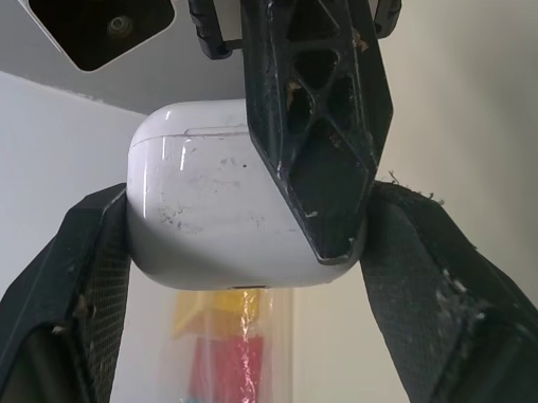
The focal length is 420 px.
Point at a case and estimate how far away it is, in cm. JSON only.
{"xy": [210, 211], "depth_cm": 8.7}
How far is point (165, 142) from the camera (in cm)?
9.3
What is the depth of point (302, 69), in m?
0.081
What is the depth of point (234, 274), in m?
0.089
